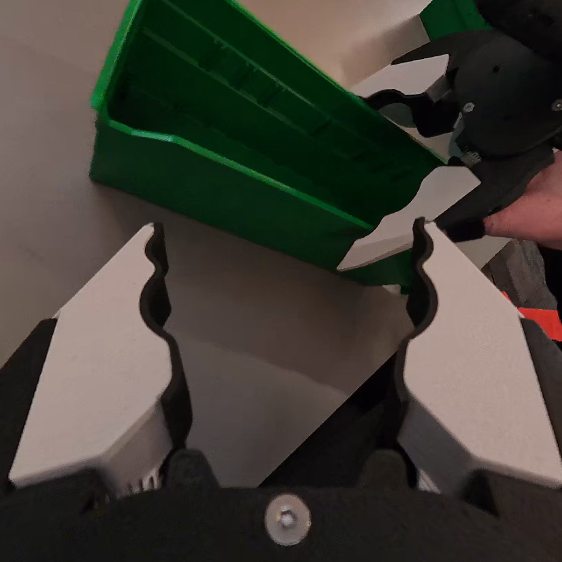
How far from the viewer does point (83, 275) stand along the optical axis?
0.771ft

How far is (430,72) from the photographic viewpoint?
0.734 feet

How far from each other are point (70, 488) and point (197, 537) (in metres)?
0.023

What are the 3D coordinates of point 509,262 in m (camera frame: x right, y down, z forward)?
(1.315, -0.117, 2.119)

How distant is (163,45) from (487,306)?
227 millimetres

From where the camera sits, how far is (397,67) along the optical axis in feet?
0.784

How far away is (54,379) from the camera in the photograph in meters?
0.075

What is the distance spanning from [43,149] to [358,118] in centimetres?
20.7

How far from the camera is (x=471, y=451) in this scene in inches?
2.42

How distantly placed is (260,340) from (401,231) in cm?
14.1

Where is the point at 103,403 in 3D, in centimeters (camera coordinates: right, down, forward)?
(-3.2, 2.2, 7.1)

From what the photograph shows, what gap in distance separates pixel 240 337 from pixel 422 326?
8.32 inches

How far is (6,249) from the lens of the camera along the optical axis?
21.5cm

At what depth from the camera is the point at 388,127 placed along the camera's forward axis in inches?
10.41

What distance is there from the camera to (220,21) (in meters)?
0.199

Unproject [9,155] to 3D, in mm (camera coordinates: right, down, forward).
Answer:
(-159, -75, 220)

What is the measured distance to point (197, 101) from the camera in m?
0.261
